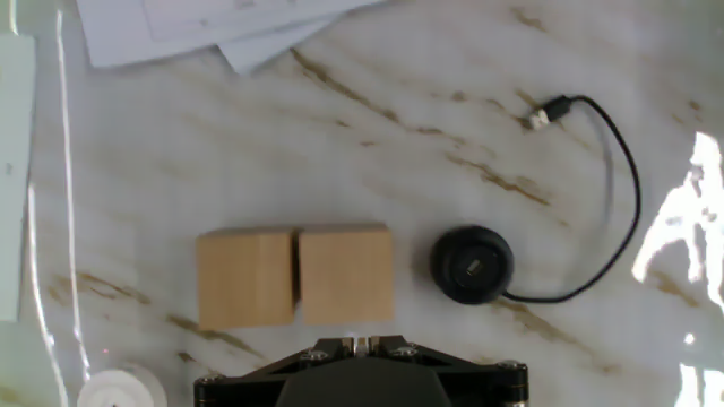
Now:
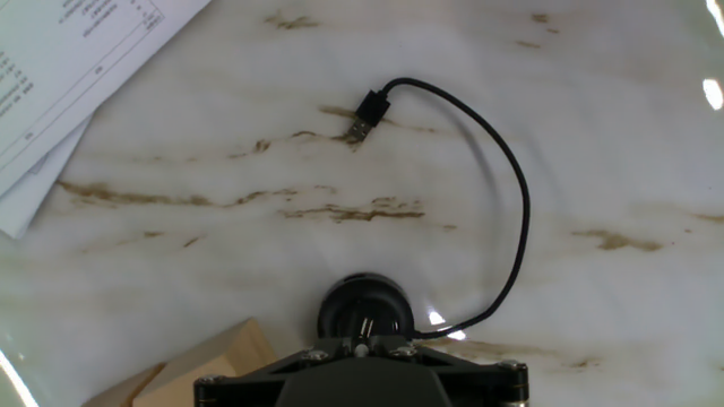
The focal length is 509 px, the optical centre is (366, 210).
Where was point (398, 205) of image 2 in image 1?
[534, 189]
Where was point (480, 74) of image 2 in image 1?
[639, 122]
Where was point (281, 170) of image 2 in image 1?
[463, 121]
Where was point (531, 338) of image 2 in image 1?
[580, 332]
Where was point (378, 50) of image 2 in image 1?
[577, 69]
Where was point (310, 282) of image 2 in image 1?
[441, 216]
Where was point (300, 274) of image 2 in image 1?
[437, 206]
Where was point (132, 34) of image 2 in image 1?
out of view
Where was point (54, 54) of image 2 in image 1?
out of view
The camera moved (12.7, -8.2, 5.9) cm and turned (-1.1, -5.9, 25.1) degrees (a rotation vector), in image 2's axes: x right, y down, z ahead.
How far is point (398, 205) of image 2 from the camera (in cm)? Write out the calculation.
Same point in image 1: (534, 189)
Lens distortion: small
Without the rotation = (534, 189) rotated by (1.1, 5.9, -25.1) degrees = (565, 95)
Parallax in x = 565 - 398 = 167 px
Pixels from centre = 565 - 366 = 199 px
Depth = (focal length · move right - pixels from centre · move ahead) / parallax = (509 · 12.7 - 199 · 5.9) / 167 = (6464.3 - 1174.1) / 167 = 5290.2 / 167 = 31.7 cm
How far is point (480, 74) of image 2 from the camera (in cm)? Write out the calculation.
Same point in image 1: (639, 122)
Lens distortion: small
Without the rotation = (639, 122) rotated by (1.1, 5.9, -25.1) degrees = (640, -20)
Parallax in x = 640 - 480 = 160 px
Pixels from centre = 640 - 366 = 274 px
Depth = (focal length · move right - pixels from centre · move ahead) / parallax = (509 · 12.7 - 274 · 5.9) / 160 = (6464.3 - 1616.6) / 160 = 4847.7 / 160 = 30.3 cm
